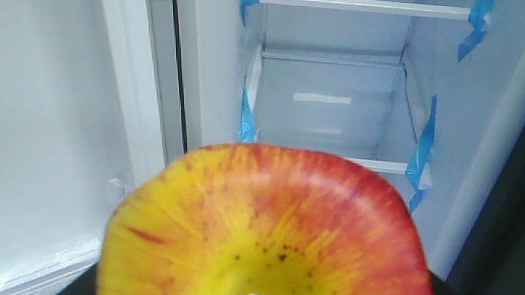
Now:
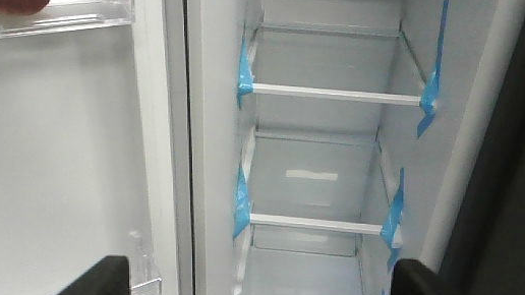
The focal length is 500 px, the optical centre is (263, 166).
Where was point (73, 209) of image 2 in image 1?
[32, 151]
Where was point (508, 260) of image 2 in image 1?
out of view
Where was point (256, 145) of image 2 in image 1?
[263, 68]
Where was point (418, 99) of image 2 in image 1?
[467, 11]
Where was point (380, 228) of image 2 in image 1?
[405, 166]
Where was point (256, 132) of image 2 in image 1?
[263, 52]
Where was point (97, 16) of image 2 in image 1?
out of view
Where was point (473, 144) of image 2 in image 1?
out of view
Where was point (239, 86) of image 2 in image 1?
out of view
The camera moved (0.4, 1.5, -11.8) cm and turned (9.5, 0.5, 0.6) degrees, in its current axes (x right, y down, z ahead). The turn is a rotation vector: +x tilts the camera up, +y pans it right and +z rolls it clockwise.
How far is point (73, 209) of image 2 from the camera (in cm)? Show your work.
Same point in image 1: (32, 151)
Lens distortion: small
Corrected for the turn = (32, 151) rotated by (-9.5, -0.5, -0.6) degrees = (25, 237)
Shift in x = 25 - 73 = -48 px
Pixels from centre = 25 - 263 = -238 px
Depth = (focal length · move right - pixels from centre · move ahead) / shift = (500 · 0.4 - (-238) · (-11.8)) / (-48) = (200 - 2808.4) / (-48) = -2608.4 / (-48) = 54.3 cm
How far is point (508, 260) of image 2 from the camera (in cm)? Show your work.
Same point in image 1: out of view, so can't triangulate
Depth by eye ≈ 62.0 cm
